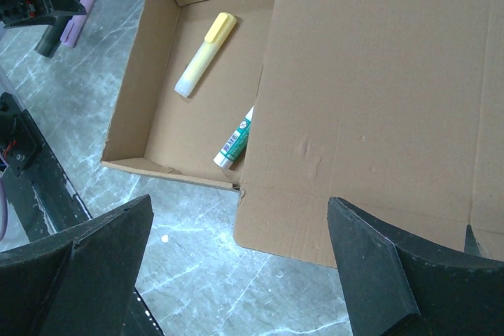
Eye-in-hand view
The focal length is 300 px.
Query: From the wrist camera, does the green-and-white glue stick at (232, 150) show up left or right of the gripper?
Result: left
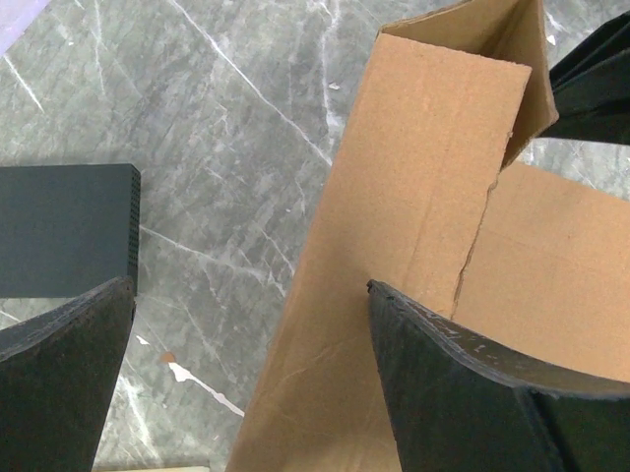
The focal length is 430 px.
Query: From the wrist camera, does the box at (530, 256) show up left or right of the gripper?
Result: right
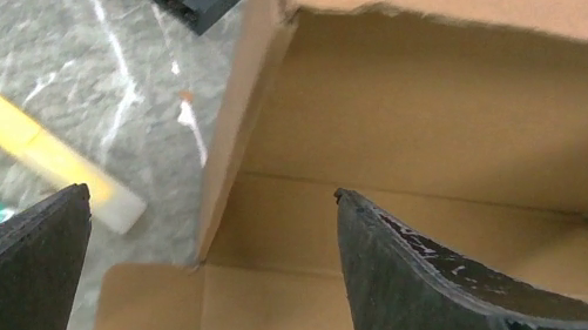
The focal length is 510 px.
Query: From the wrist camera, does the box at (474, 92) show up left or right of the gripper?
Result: right
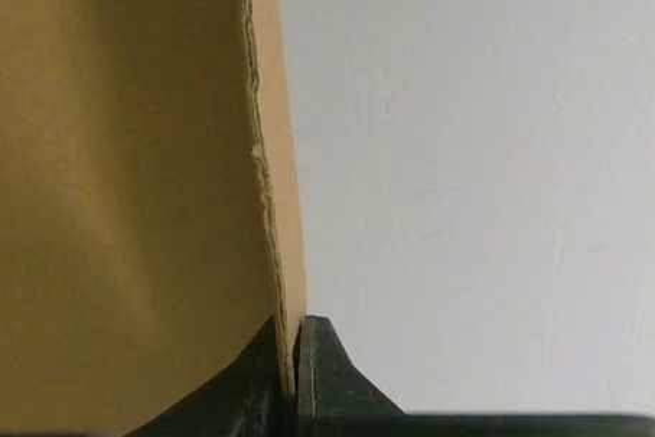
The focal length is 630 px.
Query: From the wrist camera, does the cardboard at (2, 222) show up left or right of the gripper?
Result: left
